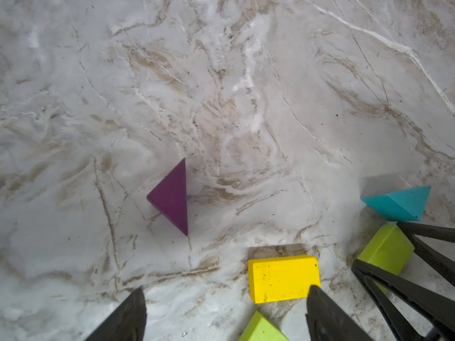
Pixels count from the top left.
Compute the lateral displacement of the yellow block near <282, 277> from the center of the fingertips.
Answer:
right by 4.8 cm
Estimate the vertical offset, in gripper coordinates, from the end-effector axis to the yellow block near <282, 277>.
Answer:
down by 5.3 cm
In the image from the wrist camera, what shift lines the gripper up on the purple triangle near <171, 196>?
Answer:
left by 4.0 cm, up by 1.3 cm
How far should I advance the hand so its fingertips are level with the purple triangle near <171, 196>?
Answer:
approximately 6.7 cm
